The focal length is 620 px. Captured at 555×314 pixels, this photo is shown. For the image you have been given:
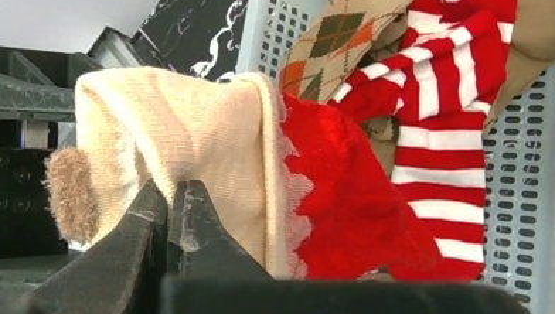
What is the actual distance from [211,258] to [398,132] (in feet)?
1.339

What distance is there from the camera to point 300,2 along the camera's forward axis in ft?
1.790

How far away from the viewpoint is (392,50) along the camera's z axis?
508mm

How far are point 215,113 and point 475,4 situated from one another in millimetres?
367

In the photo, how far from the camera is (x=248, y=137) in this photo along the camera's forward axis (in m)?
0.169

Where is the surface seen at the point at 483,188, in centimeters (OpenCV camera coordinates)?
(15.2, 2.3, 48.0)

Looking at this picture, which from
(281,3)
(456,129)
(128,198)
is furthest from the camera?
(281,3)

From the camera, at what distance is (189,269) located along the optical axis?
87 mm

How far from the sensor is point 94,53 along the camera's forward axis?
2.474ft

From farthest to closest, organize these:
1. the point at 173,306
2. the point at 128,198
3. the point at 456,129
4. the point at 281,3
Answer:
the point at 281,3
the point at 456,129
the point at 128,198
the point at 173,306

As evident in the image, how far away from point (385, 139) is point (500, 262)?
0.403ft

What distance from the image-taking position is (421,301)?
0.035 m

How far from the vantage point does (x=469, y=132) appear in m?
0.469

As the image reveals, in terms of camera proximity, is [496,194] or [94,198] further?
[496,194]

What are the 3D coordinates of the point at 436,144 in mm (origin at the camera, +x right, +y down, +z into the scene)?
(117, -10, 475)

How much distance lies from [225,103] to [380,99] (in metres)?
0.306

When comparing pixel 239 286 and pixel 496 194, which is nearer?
pixel 239 286

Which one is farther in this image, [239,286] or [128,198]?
[128,198]

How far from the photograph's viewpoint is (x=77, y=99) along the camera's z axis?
5.86 inches

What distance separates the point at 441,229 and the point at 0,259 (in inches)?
14.50

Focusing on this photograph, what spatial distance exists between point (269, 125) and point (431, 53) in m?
0.306

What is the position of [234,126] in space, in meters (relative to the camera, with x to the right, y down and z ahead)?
(-0.012, -0.008, 0.165)

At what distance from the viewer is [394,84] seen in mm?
455
